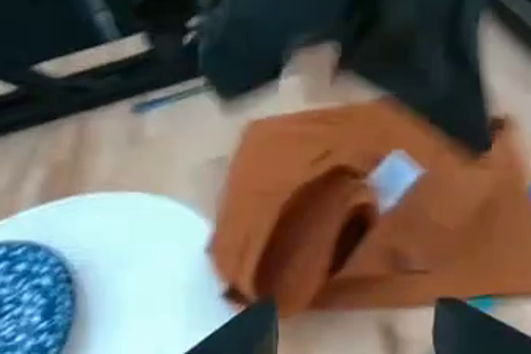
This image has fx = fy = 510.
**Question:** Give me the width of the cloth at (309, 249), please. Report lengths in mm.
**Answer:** Around 237mm, I'd say.

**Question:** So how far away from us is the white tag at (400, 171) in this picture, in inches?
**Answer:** I'd say 15.9in.

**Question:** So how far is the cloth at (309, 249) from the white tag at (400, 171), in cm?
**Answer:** Roughly 11.5cm in a straight line.

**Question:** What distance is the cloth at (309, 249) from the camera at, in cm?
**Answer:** 33.9cm, roughly.

